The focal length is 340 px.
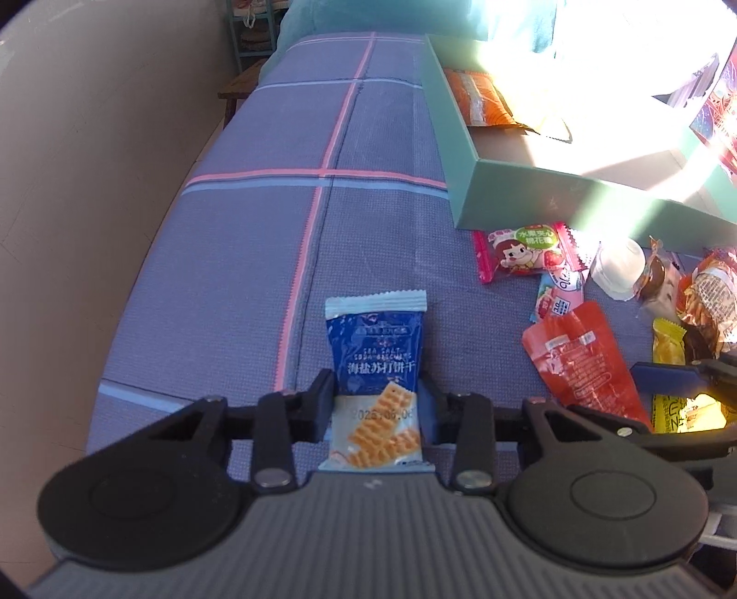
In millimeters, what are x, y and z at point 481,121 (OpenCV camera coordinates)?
(96, -151, 261)

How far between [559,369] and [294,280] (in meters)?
0.156

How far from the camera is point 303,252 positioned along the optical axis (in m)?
0.204

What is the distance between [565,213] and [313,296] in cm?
16.8

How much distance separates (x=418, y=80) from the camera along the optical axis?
32.1 centimetres

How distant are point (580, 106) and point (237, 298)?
443mm

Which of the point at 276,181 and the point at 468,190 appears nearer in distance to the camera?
the point at 468,190

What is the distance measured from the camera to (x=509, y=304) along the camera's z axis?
189mm

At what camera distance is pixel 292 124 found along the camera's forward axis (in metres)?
0.275

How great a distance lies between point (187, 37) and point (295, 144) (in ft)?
3.184

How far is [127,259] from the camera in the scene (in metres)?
0.714

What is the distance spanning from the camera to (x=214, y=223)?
0.217 metres

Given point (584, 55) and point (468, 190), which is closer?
point (468, 190)

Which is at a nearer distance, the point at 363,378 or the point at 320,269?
the point at 363,378

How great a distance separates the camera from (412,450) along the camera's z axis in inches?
4.93

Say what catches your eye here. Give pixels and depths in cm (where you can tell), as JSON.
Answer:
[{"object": "blue sea-salt cracker packet", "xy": [376, 349], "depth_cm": 15.2}, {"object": "floor", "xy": [69, 184]}]

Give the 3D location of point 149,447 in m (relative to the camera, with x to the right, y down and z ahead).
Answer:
(-0.051, 0.035, 0.060)

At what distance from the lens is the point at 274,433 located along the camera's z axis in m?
0.076
